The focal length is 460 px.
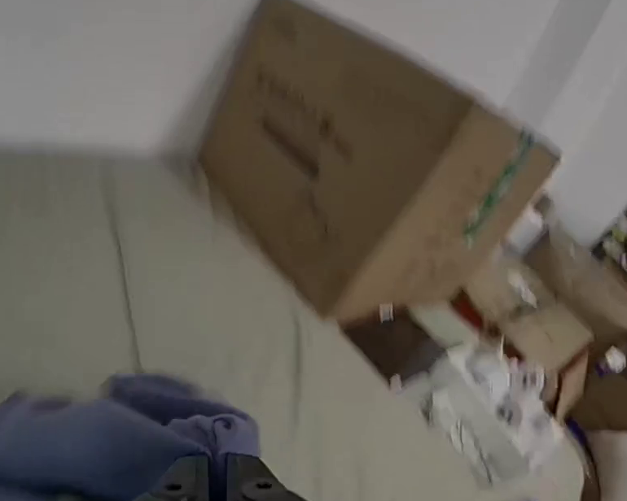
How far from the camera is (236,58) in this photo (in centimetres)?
105.6

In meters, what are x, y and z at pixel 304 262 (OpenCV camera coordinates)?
(-0.016, 0.023, 0.904)

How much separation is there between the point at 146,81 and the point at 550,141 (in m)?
2.016

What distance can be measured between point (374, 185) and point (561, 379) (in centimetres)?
83.8

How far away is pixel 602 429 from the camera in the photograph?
4.058ft

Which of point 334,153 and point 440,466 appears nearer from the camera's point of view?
point 440,466

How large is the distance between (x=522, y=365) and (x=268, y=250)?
589 mm

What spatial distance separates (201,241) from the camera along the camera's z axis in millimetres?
878

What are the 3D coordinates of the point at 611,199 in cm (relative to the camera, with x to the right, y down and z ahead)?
(188.4, -32.6, 256.2)

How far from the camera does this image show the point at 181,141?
1.141 m

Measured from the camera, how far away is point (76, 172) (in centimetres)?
85.5

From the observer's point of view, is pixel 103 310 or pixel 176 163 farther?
pixel 176 163

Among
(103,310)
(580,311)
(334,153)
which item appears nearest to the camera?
(103,310)

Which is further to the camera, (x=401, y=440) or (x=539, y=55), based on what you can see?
(x=539, y=55)

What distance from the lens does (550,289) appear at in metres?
1.608

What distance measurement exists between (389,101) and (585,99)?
1.982 metres

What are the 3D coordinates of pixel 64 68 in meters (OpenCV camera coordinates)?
(-0.499, -0.391, 0.821)

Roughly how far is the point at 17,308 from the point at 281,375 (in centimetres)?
40.0

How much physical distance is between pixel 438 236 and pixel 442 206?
0.086 meters

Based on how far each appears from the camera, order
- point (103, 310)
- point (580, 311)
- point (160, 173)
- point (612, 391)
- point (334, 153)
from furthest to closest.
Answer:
point (580, 311), point (612, 391), point (160, 173), point (334, 153), point (103, 310)

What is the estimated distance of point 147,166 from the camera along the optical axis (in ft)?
3.343

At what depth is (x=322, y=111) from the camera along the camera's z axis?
2.878 ft

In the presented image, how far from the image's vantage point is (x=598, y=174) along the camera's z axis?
2520 mm
